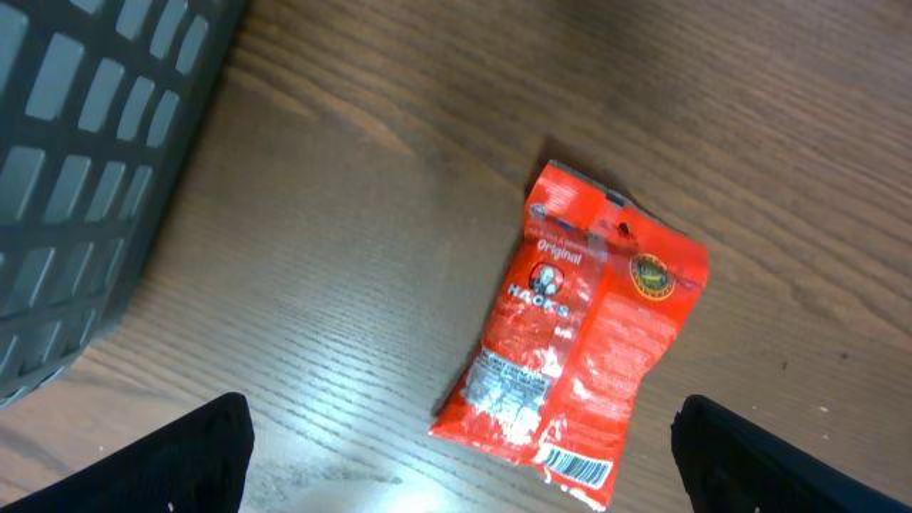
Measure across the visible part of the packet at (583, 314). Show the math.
Physical size ≈ 15.7 cm
Edge pixels: (518, 463), (632, 204)
Apparent size = √((632 - 518)² + (463 - 204)²) = 283 px
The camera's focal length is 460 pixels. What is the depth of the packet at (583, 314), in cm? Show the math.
Depth = focal length × physical size / apparent size = 460 × 15.7 / 283 = 25.5 cm
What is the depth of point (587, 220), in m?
0.253
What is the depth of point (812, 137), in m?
0.276
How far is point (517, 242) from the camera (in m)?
0.273
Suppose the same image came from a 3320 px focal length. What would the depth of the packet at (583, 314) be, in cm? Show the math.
Depth = focal length × physical size / apparent size = 3320 × 15.7 / 283 = 184.2 cm
